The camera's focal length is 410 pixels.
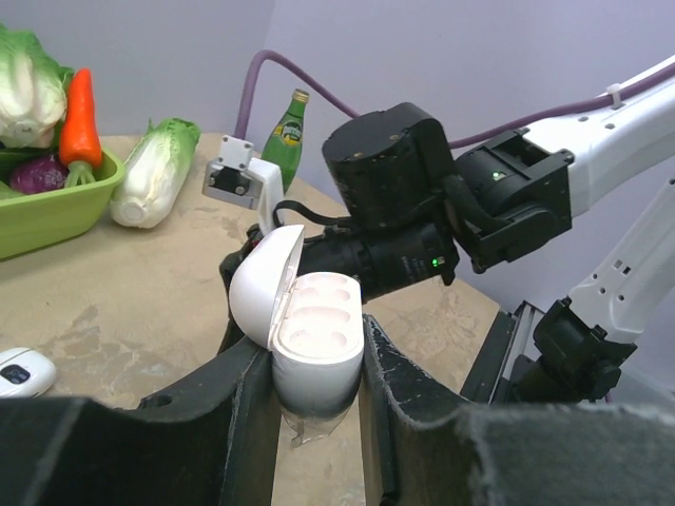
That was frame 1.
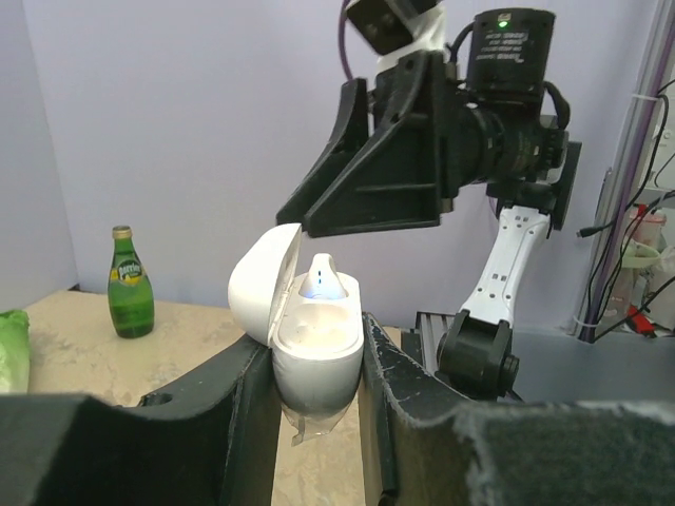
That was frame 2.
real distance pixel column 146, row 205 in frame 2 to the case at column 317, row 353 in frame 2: 0.82 meters.
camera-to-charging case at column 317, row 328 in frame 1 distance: 0.11 meters.
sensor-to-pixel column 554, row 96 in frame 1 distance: 0.65 meters.
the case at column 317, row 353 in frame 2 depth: 0.10 meters.
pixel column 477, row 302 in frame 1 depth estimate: 0.72 meters.
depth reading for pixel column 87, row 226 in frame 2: 0.85 meters.
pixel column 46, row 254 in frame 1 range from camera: 0.43 meters.
